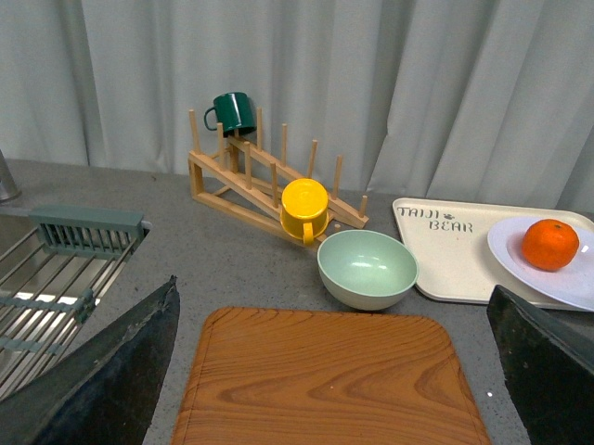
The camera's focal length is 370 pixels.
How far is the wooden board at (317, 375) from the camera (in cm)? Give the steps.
Real size ≈ 30.2 cm
Edges: (189, 375), (464, 375)
Size in the image = 464 - 189 = 275 px
Depth = focal length * real size / size in the image = 370 * 30.2 / 275 = 40.6 cm
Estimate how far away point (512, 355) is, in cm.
8.8
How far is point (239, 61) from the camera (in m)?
0.670
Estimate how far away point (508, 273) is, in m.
0.580
